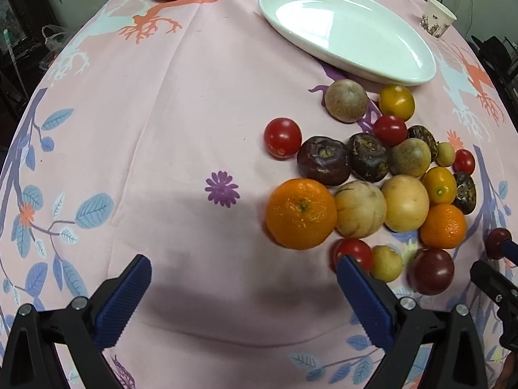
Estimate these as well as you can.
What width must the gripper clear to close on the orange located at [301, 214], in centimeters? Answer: That'd be about 4.6 centimeters.
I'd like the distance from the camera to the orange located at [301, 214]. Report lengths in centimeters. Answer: Its depth is about 12.6 centimeters.
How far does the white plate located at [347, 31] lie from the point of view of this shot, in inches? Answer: 9.1 inches or so.
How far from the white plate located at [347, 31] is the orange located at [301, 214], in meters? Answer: The distance is about 0.279 meters.
